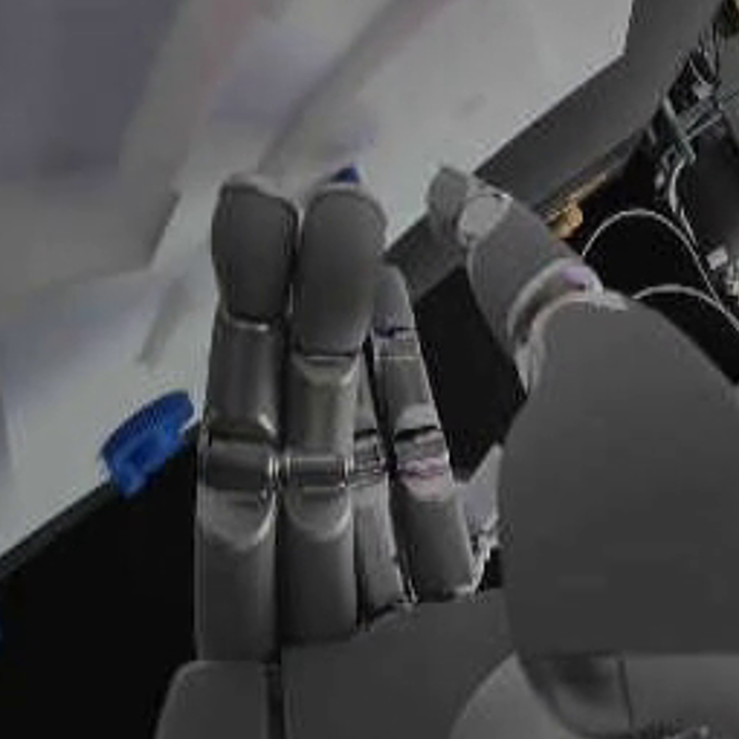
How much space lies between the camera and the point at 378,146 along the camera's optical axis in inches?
5.22

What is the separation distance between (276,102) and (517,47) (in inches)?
3.55

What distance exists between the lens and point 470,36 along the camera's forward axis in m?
0.099

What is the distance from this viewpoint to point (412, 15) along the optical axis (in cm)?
8.1

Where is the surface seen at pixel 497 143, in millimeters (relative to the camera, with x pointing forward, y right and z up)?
(205, 70, 108)

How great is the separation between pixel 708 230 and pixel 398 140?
1.307 m

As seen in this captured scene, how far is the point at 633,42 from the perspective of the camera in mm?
159

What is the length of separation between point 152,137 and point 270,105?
0.028 metres

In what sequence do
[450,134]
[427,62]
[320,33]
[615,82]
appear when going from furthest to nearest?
1. [615,82]
2. [450,134]
3. [427,62]
4. [320,33]

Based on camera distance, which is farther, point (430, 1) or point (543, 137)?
point (543, 137)

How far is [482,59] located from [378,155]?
0.153ft

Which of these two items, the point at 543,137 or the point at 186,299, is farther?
the point at 543,137

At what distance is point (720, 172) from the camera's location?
79.4 cm

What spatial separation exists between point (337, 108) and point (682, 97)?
193.8 cm

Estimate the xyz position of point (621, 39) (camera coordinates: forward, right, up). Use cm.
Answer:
(14.3, 12.0, 14.1)

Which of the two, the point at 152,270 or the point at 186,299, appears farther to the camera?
the point at 186,299

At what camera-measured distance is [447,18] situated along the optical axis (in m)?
0.087

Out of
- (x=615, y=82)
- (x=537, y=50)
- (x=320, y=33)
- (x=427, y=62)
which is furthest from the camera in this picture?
(x=615, y=82)

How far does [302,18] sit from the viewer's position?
6.8cm

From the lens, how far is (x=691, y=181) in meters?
0.874

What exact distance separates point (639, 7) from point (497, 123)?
0.088 meters

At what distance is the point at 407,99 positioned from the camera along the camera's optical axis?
115 mm

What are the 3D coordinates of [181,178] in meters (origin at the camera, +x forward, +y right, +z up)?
(0.088, -0.048, 0.036)
